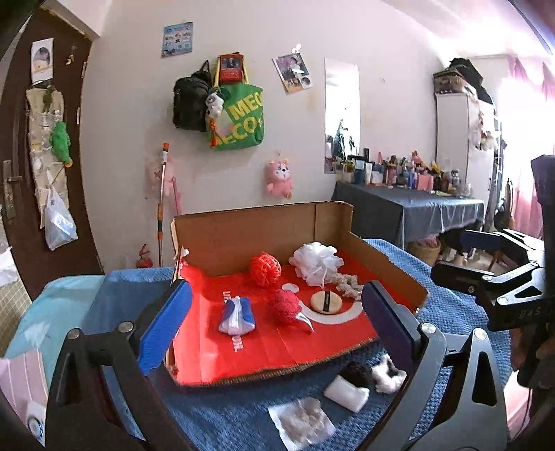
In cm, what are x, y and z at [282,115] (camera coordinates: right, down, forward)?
(4.5, -67.2, 123.4)

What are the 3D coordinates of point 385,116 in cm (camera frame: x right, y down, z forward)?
(88.4, -84.8, 140.6)

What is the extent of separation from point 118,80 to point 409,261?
1746 millimetres

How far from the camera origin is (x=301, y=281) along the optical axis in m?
0.405

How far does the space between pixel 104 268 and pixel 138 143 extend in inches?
39.05

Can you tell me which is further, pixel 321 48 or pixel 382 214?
pixel 321 48

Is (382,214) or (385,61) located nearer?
(382,214)

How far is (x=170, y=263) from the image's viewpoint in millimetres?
1332

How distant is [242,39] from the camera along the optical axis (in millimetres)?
995

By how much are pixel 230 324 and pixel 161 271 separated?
25.3cm

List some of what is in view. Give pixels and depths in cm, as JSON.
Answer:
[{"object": "pink toy", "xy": [278, 178], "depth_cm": 127.0}, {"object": "green bag", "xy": [239, 120], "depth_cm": 104.3}, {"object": "pale wall", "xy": [132, 104], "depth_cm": 96.7}]

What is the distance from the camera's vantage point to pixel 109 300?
0.297m

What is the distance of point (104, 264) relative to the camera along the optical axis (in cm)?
123.5

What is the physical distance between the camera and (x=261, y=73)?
1110 millimetres

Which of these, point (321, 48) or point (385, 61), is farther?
point (385, 61)

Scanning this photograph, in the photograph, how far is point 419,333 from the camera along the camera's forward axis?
0.060 metres

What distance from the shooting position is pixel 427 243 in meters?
1.236

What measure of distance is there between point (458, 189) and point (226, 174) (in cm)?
168.5
